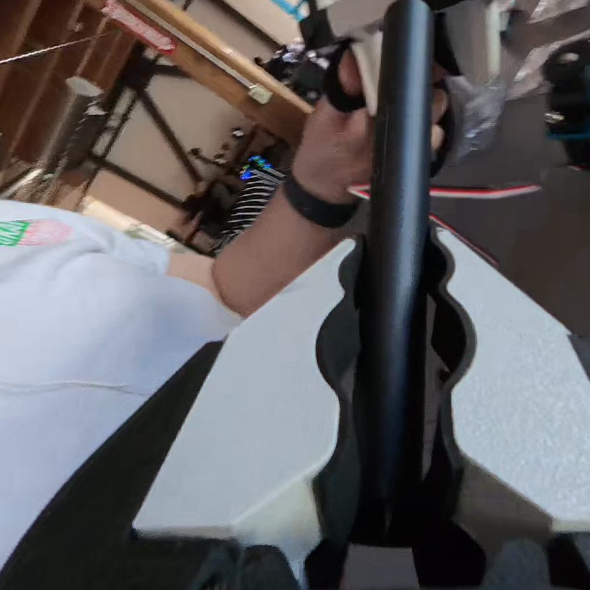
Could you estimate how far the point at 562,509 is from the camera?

6 cm.

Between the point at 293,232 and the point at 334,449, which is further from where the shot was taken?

The point at 293,232.

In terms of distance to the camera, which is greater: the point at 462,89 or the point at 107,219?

The point at 107,219.

